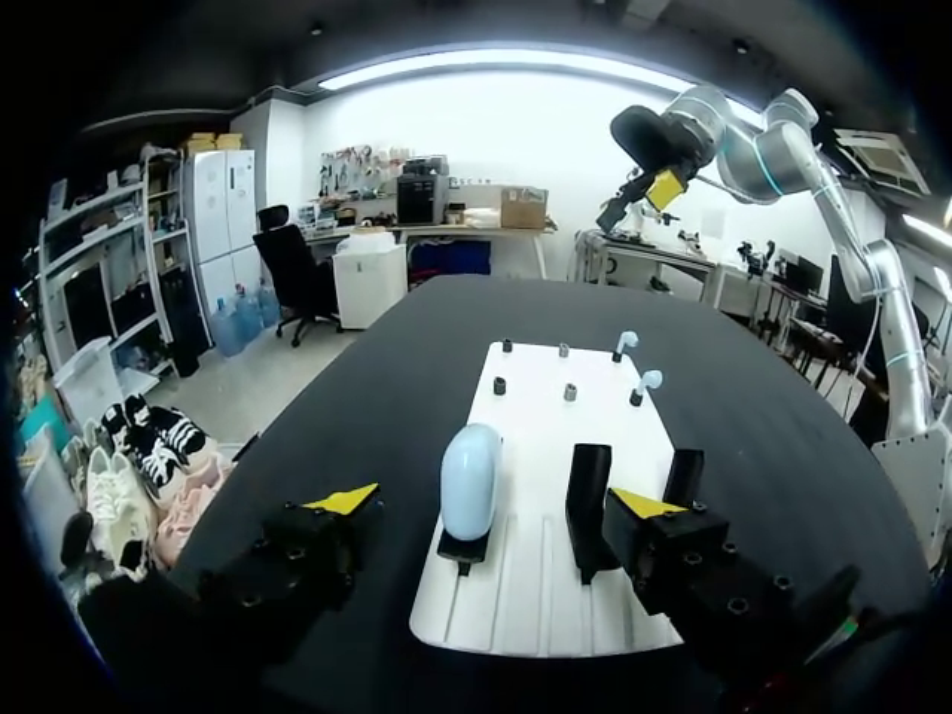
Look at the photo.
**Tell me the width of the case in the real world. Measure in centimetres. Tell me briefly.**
2.2 cm or so.

